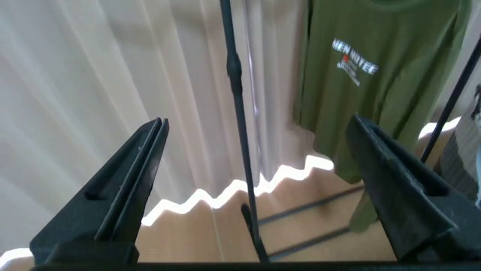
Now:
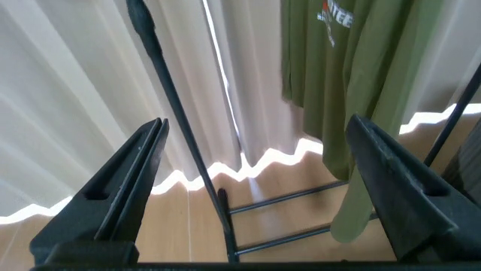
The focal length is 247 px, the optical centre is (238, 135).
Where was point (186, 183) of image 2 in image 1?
[210, 200]
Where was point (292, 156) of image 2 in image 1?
[303, 171]
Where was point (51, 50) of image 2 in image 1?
[124, 87]
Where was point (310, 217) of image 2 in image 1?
[325, 223]
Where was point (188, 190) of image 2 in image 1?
[211, 207]
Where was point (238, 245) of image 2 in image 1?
[267, 251]
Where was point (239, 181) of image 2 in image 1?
[257, 195]
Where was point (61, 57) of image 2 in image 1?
[130, 92]
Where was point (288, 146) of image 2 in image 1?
[299, 163]
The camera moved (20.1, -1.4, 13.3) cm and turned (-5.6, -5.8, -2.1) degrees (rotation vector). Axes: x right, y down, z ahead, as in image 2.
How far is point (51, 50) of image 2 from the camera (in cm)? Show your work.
Same point in image 1: (124, 87)
Lens distortion: small
Without the rotation = (124, 87) rotated by (5.6, 5.8, 2.1) degrees = (153, 60)
Parallax in x = 153 − 51 = 102 px
Pixels from centre = 153 − 238 = -85 px
Depth = (focal length × move right − pixels from centre × move ahead) ÷ parallax = (247 × 20.1 − (-85) × 13.3) ÷ 102 = (4964.7 − (-1130.5)) ÷ 102 = 6095.2 ÷ 102 = 59.8 cm
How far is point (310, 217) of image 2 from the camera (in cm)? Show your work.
Same point in image 1: (325, 223)
Lens distortion: small
Without the rotation = (325, 223) rotated by (5.6, 5.8, 2.1) degrees = (348, 203)
Parallax in x = 348 − 310 = 38 px
Pixels from centre = 348 − 238 = 110 px
Depth = (focal length × move right − pixels from centre × move ahead) ÷ parallax = (247 × 20.1 − 110 × 13.3) ÷ 38 = (4964.7 − 1463) ÷ 38 = 3501.7 ÷ 38 = 92.1 cm
